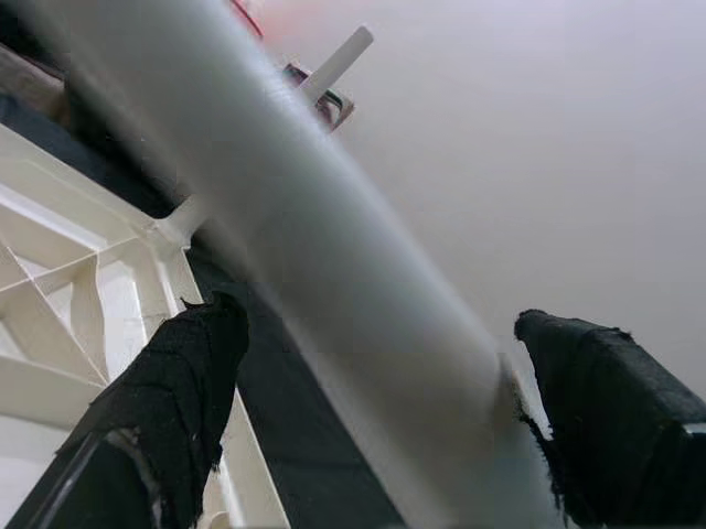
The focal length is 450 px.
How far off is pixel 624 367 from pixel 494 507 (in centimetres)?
3.4

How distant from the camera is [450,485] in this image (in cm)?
8.2

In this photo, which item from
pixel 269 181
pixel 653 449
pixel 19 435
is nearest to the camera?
pixel 653 449

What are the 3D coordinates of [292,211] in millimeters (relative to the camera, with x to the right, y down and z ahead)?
(-12, -10, 83)

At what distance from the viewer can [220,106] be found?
8.3 centimetres

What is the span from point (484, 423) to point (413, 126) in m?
0.776

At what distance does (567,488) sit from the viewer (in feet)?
0.251

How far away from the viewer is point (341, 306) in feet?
0.269

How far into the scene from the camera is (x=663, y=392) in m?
0.063

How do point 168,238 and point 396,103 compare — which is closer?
point 168,238

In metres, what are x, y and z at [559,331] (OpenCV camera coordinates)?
(0.037, 0.012, 0.082)

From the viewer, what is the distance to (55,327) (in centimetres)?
28.1

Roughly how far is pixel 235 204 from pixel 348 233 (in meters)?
0.021

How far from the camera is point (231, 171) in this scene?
0.272 ft

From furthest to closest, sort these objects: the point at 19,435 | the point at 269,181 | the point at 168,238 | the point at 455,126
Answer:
the point at 455,126
the point at 168,238
the point at 19,435
the point at 269,181

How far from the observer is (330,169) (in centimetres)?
8.6

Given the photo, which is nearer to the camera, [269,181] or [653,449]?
[653,449]

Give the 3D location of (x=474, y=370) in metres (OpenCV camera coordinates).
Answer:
(0.022, 0.020, 0.084)

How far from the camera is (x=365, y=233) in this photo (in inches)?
3.33

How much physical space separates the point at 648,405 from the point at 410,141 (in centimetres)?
77.1

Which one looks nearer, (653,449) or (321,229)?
(653,449)

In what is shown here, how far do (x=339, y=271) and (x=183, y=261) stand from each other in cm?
46.7
